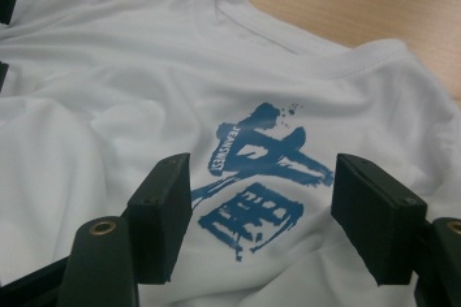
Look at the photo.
Would the blue printed design at [259, 213] go between two walls 6.8cm apart?
Answer:
Yep.
